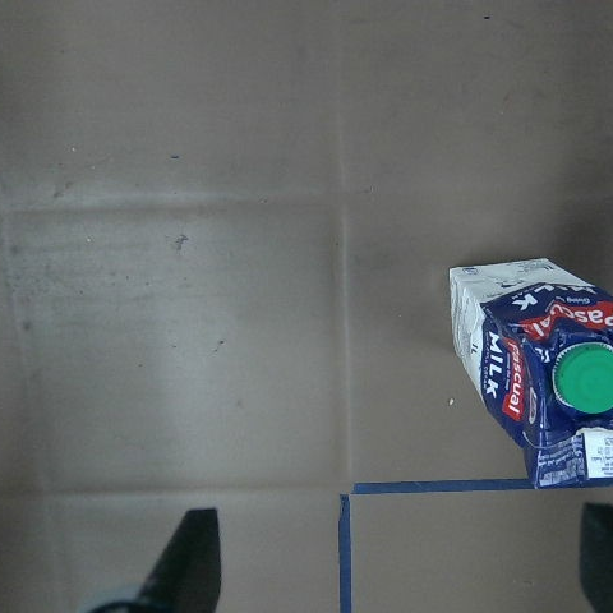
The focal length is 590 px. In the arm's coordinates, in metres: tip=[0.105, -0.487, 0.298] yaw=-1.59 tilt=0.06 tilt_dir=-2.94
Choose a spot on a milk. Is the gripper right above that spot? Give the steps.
Milk: pixel (553, 376)
Going straight down, the gripper lands at: (366, 320)
Offset right in the picture ~ 0.082 m
Offset up in the picture ~ 0.006 m (measured in the arm's xy plane; from this camera angle, the point appears below the landing spot)
Picture right, in the arm's axes = (cos(yaw), sin(yaw)) = (cos(-1.59), sin(-1.59)) = (-0.019, -1.000)
Picture up, in the arm's axes = (-sin(yaw), cos(yaw)) = (1.000, -0.019)
Move = offset right * picture right + offset up * picture up = 0.082 * (-0.019, -1.000) + 0.006 * (1.000, -0.019) = (0.004, -0.082) m
New position = tip + move = (0.105, -0.487) + (0.004, -0.082) = (0.109, -0.569) m
Length of the move = sqrt(0.004**2 + (-0.082)**2) = 0.082 m
Lined up (within 0.02 m)? 0.082 >= 0.02, so no
